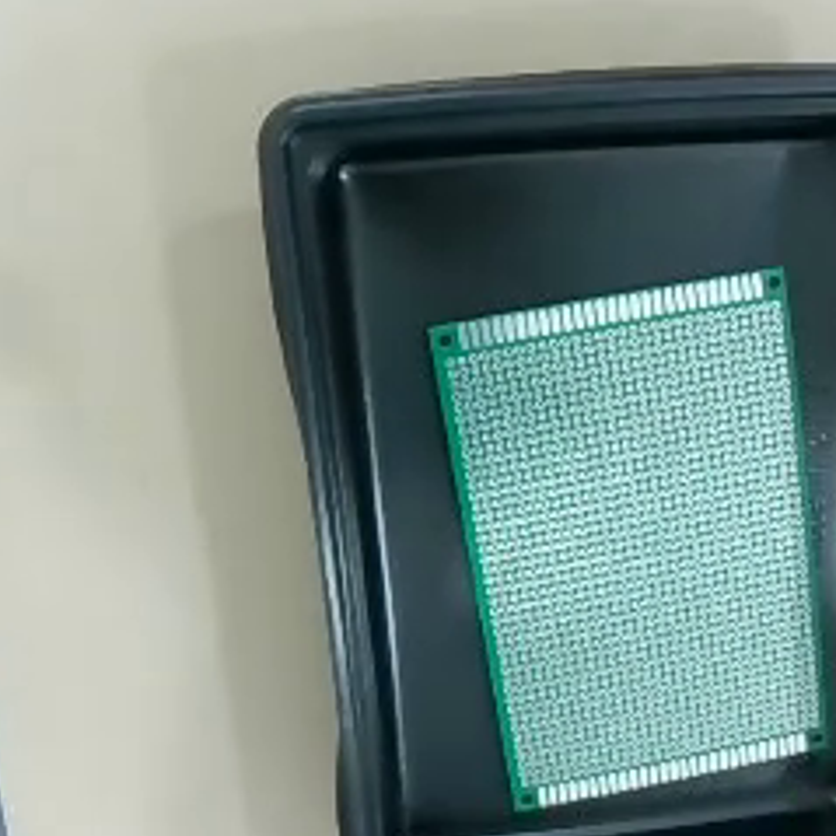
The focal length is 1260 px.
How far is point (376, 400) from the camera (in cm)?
27.0
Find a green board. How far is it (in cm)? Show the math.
Pixel: (624, 428)
Edge pixels: (472, 569), (810, 511)
Size in the image = sqrt((810 - 472)**2 + (569 - 511)**2) = 343 px
Physical size ~ 8.0 cm
Distance = focal length * physical size / size in the image = 1260 * 8.0 / 343 = 29.4 cm
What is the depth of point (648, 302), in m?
0.266
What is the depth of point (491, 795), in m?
0.301
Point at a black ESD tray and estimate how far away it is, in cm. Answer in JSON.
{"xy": [424, 204], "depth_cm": 25.8}
